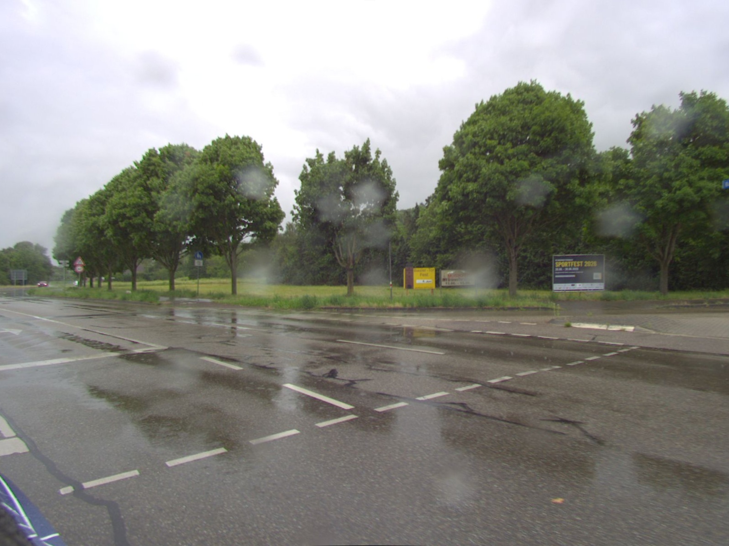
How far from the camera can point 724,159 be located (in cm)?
2302

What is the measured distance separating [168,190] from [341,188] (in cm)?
1555

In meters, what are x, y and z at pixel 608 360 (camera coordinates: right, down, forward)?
(15.36, 5.34, 28.33)

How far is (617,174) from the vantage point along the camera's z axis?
86.5ft

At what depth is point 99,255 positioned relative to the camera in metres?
51.4

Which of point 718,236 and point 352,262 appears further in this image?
point 718,236

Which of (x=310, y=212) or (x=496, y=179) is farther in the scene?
(x=310, y=212)

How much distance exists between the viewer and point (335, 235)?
1076 inches

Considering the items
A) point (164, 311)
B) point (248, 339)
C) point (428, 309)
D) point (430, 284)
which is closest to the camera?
point (248, 339)

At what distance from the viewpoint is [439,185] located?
84.2ft

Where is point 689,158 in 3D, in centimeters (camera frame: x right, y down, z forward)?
(1702, -583, 2349)

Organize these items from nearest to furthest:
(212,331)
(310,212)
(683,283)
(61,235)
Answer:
1. (212,331)
2. (310,212)
3. (683,283)
4. (61,235)

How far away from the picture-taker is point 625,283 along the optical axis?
129 feet

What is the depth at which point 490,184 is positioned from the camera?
22.3 m

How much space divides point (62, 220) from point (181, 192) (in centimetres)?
4949

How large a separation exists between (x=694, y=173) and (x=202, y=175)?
28.0m

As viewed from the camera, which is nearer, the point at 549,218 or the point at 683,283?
the point at 549,218

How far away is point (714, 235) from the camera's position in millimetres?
29990

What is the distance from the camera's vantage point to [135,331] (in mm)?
13260

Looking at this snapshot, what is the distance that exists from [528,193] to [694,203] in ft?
28.9

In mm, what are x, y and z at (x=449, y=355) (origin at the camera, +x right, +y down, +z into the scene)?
(5242, 4914, 27743)

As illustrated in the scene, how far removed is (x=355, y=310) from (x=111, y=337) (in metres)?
11.3

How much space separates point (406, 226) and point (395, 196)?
35782mm
